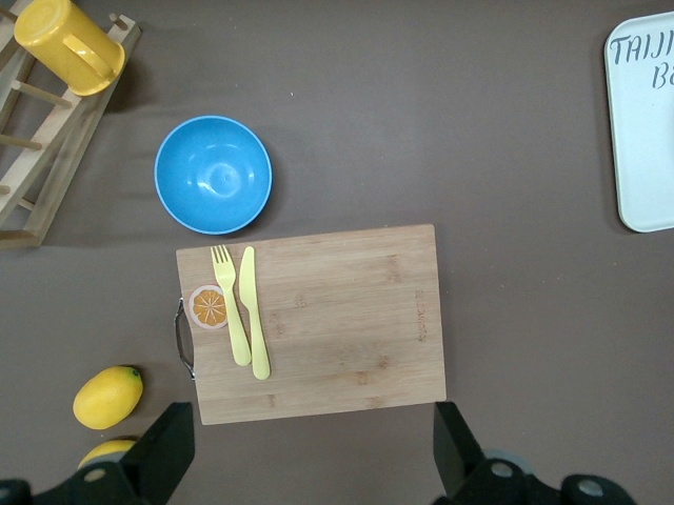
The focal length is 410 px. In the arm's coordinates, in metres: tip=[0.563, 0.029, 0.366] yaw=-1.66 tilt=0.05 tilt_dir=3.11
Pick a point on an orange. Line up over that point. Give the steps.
Orange: at (206, 300)
Where the gripper would land: (331, 266)
Offset right in the picture ≈ -0.160 m
Offset up in the picture ≈ -0.040 m
Picture right, in the arm's axes = (cos(yaw), sin(yaw)) = (cos(-1.66), sin(-1.66)) = (-0.089, -0.996)
Picture up, in the arm's axes = (-sin(yaw), cos(yaw)) = (0.996, -0.089)
Move = offset right × picture right + offset up × picture up = -0.160 × (-0.089, -0.996) + (-0.040) × (0.996, -0.089) = (-0.026, 0.163) m
New position = tip + move = (0.563, 0.029) + (-0.026, 0.163) = (0.537, 0.192) m
Distance to move = √((-0.026)² + 0.163²) = 0.165 m
Lined up already (within 0.02 m)? 0.165 ≥ 0.02, so no
